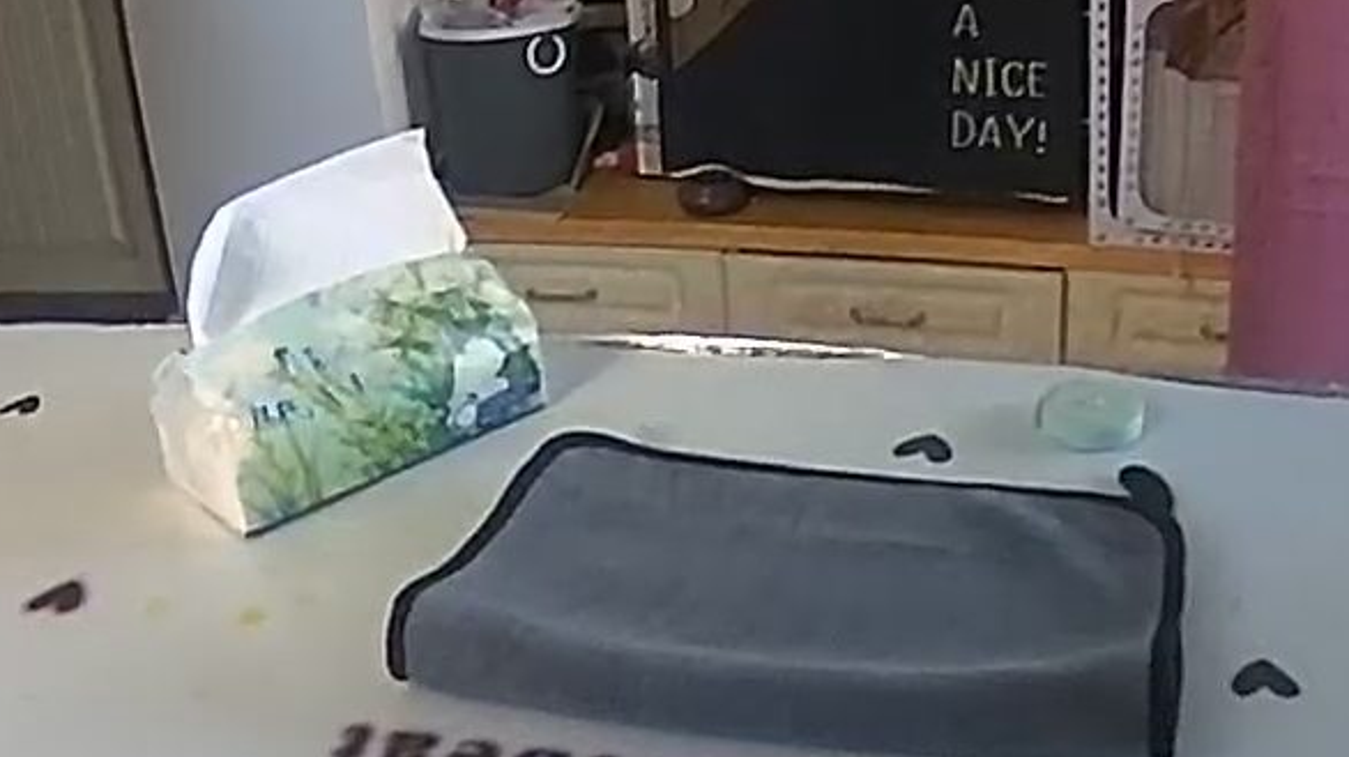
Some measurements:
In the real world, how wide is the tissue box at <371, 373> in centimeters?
9.4

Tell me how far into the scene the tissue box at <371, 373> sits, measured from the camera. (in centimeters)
78.2

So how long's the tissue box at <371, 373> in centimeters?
19.0

